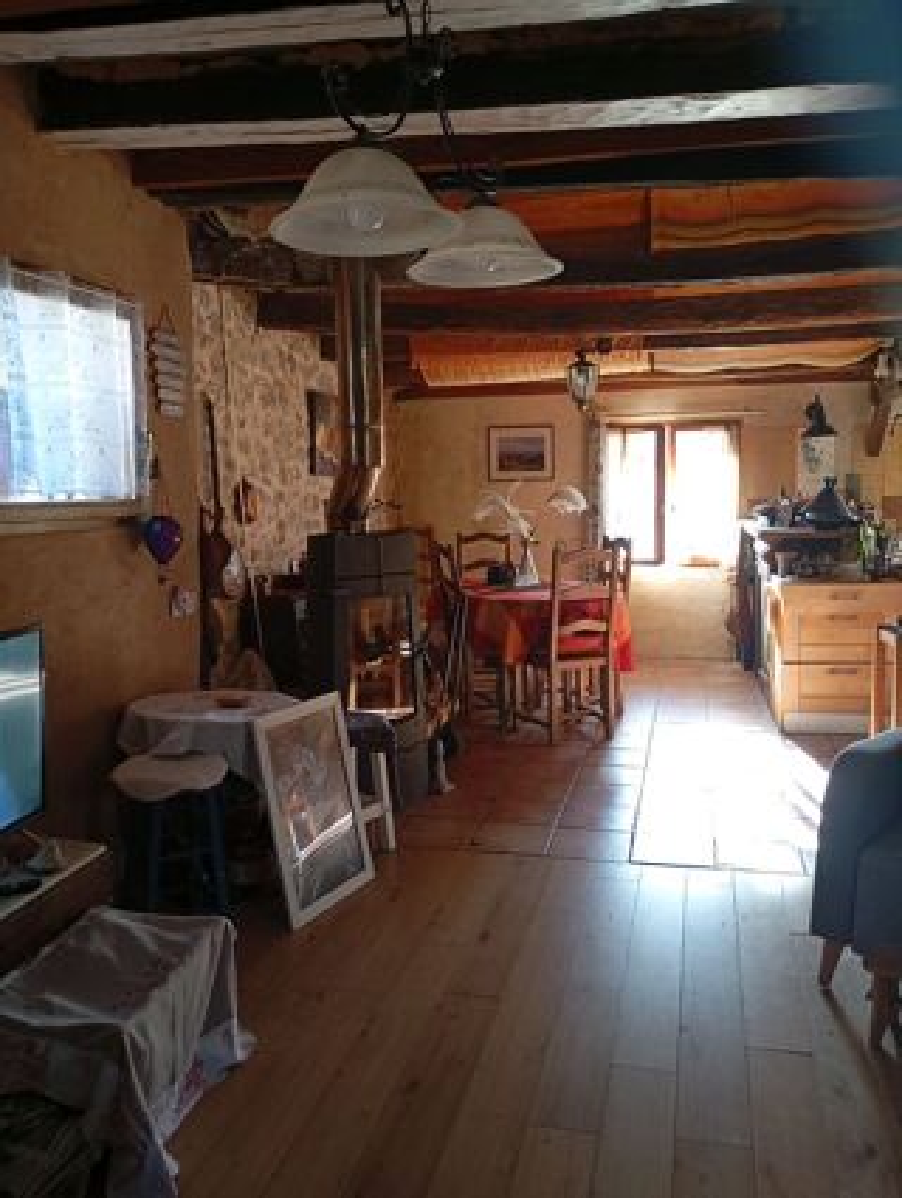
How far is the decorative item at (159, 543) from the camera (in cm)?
367.1
